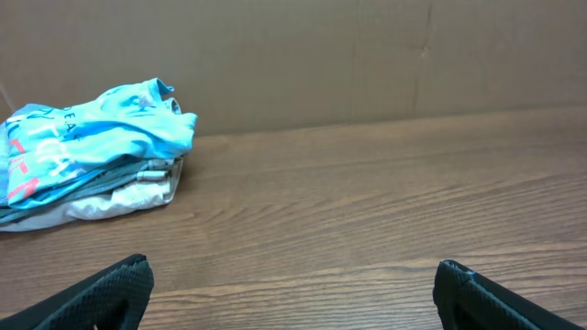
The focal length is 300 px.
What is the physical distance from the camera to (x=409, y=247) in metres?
0.324

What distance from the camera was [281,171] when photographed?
47.3 centimetres

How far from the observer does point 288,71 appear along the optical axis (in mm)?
577

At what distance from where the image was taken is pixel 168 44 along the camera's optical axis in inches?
20.98

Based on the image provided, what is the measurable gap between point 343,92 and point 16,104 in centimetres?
63.2

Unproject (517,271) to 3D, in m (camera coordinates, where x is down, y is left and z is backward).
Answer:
(0.105, -0.221, -0.291)

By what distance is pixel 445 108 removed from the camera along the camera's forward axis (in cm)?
64.9

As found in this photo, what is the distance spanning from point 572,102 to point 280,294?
80.5cm

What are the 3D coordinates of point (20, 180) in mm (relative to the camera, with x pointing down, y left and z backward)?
(17, 331, -356)

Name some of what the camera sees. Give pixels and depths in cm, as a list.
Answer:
- cardboard wall (348, 55): 57.2 cm

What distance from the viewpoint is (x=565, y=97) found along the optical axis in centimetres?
66.5

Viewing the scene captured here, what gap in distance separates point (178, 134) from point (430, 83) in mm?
508

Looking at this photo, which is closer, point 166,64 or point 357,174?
point 357,174

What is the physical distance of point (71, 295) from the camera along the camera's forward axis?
65 mm

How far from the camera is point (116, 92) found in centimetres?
47.0

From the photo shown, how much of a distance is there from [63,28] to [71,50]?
36 mm

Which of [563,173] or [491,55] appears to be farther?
[491,55]

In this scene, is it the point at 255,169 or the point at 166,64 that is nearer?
the point at 255,169
